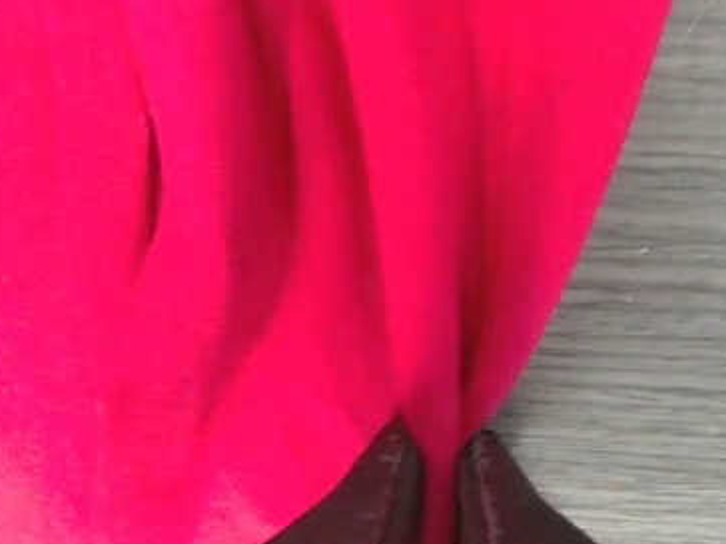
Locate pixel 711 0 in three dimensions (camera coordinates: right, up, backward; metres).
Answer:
(0.045, 0.035, -0.110)

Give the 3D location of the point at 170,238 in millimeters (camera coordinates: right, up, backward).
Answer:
(-29, 5, -135)

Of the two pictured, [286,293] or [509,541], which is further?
[286,293]

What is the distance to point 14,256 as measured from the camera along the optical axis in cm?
14.4

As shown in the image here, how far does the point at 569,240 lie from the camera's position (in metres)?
0.12

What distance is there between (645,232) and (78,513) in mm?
114

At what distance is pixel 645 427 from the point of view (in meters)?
0.14

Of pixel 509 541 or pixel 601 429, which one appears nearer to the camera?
pixel 509 541

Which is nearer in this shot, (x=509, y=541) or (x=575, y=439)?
(x=509, y=541)

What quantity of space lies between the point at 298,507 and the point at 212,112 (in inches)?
2.73

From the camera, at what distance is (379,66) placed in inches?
4.57

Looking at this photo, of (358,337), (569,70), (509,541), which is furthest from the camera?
(358,337)

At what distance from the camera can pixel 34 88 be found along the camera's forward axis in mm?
131

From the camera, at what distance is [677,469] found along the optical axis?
14.1 cm

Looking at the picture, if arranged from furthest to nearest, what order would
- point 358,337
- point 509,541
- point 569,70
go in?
1. point 358,337
2. point 569,70
3. point 509,541

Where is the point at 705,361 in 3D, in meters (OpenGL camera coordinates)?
(0.054, -0.014, -0.131)

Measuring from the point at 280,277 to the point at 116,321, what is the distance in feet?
0.09

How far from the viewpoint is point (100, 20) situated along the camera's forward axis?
0.12 meters

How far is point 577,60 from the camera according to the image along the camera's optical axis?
0.11m

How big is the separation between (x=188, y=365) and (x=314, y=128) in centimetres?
4.5

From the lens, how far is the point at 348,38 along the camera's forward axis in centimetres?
11.7

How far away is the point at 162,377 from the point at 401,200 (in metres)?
0.05

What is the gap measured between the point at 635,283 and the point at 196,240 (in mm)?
66
